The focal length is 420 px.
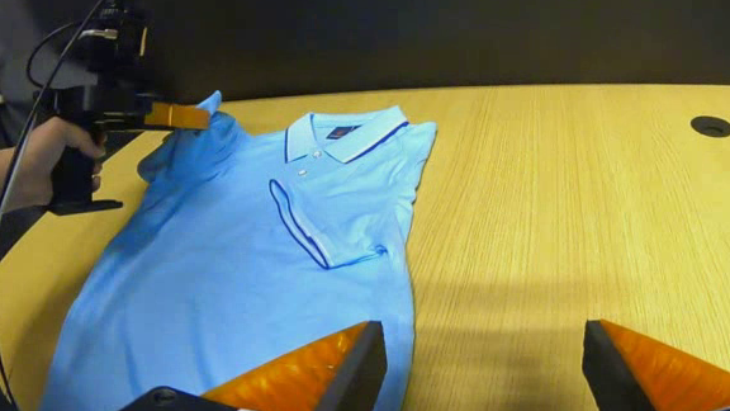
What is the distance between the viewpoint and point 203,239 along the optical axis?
1.315 ft

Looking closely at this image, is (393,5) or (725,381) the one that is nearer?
(725,381)

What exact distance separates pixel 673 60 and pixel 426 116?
1.164 feet

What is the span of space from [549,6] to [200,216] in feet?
1.641

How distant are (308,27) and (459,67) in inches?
9.16

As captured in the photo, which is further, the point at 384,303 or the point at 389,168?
the point at 389,168

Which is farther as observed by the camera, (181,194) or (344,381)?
(181,194)

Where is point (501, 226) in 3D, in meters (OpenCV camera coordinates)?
(0.107, 0.020, 0.310)

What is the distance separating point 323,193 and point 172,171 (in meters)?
0.221

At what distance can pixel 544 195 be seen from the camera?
32.4 cm

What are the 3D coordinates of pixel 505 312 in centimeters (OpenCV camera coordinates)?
(8.6, 8.1, 24.5)

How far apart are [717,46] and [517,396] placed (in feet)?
1.764

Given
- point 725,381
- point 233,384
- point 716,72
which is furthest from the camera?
point 716,72

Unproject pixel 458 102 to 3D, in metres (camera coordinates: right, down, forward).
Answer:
(0.123, -0.158, 0.520)

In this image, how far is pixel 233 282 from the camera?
336mm

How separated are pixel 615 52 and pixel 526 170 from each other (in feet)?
0.846

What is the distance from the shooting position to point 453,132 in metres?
0.458

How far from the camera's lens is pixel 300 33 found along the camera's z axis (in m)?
0.551

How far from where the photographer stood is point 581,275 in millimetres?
246

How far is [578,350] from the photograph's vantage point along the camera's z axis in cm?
20.3

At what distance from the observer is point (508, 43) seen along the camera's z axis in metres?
0.467

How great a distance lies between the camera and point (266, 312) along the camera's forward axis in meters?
0.299

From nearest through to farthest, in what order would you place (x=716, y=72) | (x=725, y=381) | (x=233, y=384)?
(x=725, y=381)
(x=233, y=384)
(x=716, y=72)
